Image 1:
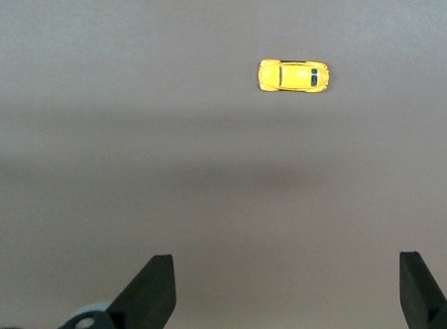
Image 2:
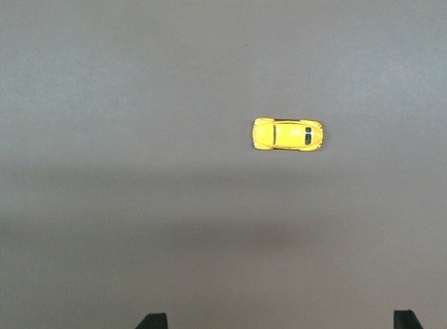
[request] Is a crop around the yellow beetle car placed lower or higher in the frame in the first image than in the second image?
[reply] Higher.
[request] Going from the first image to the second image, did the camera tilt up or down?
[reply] Up.
